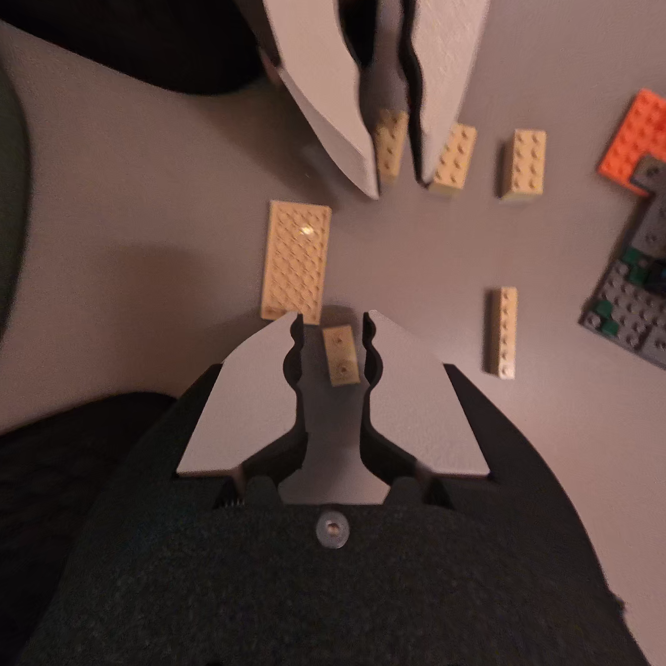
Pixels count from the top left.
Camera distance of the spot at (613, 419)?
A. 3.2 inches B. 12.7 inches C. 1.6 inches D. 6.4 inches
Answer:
D. 6.4 inches
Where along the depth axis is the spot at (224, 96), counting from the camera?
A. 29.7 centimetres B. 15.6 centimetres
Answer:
B. 15.6 centimetres
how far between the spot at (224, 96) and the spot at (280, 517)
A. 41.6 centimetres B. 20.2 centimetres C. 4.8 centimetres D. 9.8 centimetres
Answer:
B. 20.2 centimetres
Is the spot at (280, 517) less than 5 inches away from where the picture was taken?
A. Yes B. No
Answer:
A. Yes
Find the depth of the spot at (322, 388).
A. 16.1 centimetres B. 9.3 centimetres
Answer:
A. 16.1 centimetres
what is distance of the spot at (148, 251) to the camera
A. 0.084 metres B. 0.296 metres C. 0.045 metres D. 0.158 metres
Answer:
D. 0.158 metres
